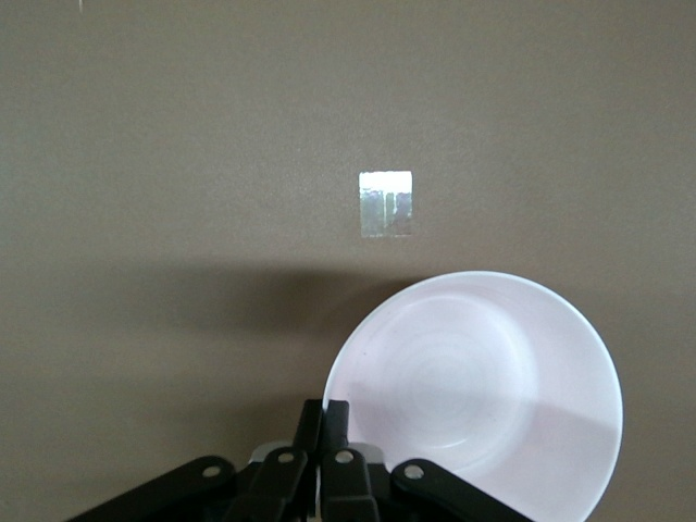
(1) Where along the depth axis is the surface at (459, 300), counting from the camera?
Solution: 7.6in
(2) How far does the pink bowl at (479, 381) lie from the point of view of this shot?
Solution: 7.9in
(3) Could you tell me how far apart the pink bowl at (479, 381) and the surface at (459, 300) really are?
Solution: 1.6in
(4) How far from the camera would you say the surface at (268, 324) is?
Solution: 7.8in
(5) How far back from the lens is the surface at (647, 27)?
Solution: 7.6in
